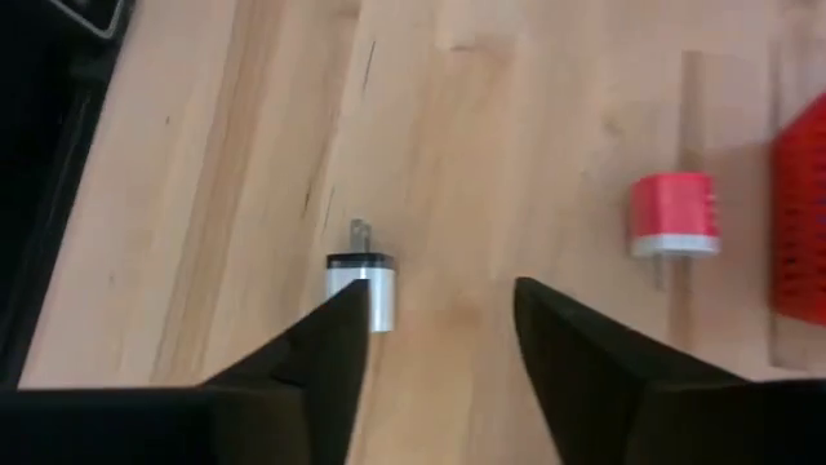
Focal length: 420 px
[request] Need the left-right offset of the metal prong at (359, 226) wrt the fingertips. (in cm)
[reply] left 3.7 centimeters
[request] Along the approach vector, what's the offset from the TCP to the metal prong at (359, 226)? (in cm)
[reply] 10.9 centimeters
